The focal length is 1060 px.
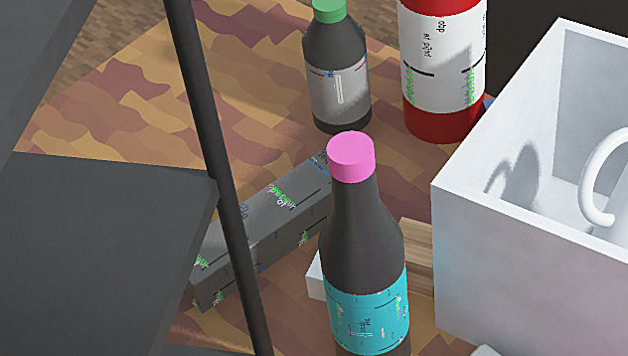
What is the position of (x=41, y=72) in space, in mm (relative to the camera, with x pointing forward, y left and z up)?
(437, 112, 44)

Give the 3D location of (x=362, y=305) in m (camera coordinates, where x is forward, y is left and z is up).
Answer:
(0.745, -0.034, -0.090)

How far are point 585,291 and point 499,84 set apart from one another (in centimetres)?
86.3

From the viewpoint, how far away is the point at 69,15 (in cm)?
45.7

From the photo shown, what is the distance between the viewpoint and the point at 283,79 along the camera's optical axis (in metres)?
1.073

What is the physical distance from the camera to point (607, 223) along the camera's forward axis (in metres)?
0.733

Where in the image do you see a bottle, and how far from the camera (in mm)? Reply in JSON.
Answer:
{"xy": [336, 67], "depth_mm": 946}

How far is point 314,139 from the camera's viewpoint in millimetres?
1009

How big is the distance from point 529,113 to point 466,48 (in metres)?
0.112

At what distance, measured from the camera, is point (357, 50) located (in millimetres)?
944

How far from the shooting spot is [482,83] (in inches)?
37.79

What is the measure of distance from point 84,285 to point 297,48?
1.747ft

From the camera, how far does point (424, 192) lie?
94.9 cm

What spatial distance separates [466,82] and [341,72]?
111mm

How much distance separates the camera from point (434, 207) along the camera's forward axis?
2.435 ft
